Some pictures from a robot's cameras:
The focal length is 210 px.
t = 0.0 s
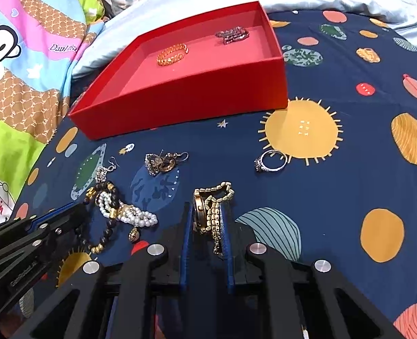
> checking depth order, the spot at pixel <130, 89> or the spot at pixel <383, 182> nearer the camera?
The spot at pixel <383, 182> is the nearer one.
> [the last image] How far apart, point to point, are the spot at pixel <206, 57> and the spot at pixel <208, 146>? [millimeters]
roughly 176 millimetres
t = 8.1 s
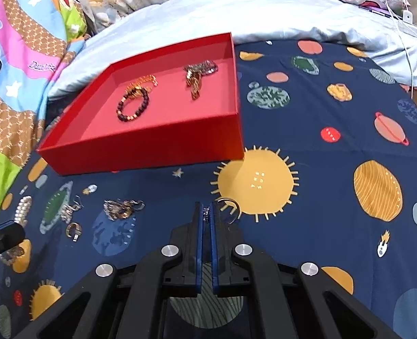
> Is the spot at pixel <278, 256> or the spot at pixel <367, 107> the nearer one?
Should be the spot at pixel <278, 256>.
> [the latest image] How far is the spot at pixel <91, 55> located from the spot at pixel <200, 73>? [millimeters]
roughly 452 millimetres
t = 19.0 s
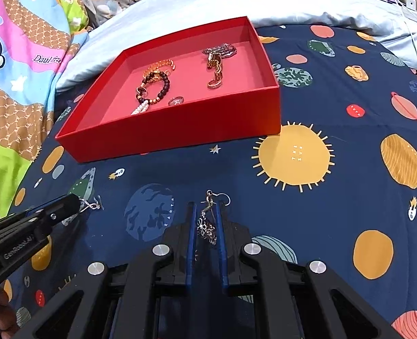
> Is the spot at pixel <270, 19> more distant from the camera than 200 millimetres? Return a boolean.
true
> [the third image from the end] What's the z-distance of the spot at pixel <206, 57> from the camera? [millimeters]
Around 280 millimetres.
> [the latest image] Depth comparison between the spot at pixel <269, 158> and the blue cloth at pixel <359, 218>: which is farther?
The spot at pixel <269, 158>, by depth.
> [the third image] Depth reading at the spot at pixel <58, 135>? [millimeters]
Maybe 202 millimetres.
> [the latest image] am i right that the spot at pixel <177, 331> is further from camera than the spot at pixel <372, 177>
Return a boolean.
false
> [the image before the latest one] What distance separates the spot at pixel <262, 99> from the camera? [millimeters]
234 millimetres, roughly.
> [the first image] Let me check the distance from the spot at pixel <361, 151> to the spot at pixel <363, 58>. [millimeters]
~152 millimetres
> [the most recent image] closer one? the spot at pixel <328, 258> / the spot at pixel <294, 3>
the spot at pixel <328, 258>
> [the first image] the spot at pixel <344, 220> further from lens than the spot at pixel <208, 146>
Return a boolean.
false
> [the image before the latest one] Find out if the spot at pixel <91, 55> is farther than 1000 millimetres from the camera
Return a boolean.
false
